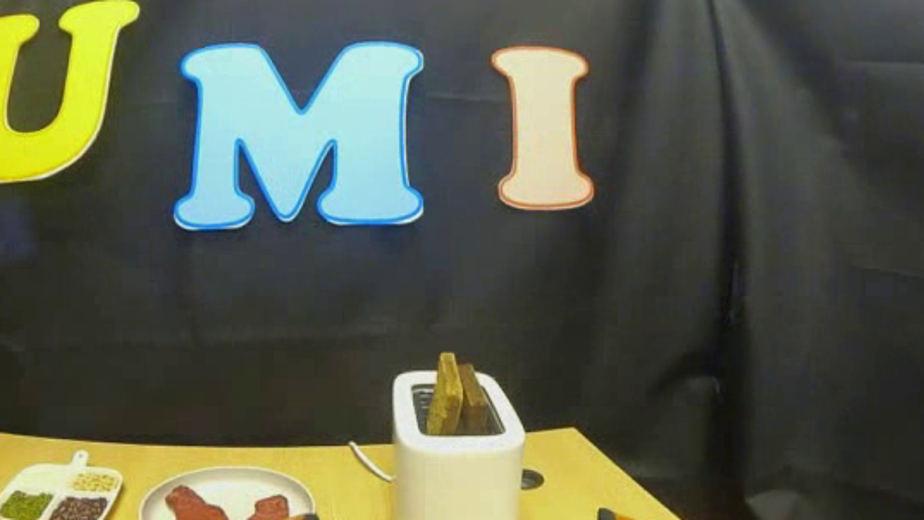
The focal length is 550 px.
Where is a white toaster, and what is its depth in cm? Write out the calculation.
Position in the image: (456, 486)
Edges: (396, 464), (522, 464)
Size in the image = 522 − 396 = 126 px
True size ≈ 11.9 cm
Distance = focal length × true size / size in the image = 550 × 11.9 / 126 = 51.9 cm
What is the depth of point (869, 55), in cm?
66.2
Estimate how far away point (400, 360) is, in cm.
86.0
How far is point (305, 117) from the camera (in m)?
0.75
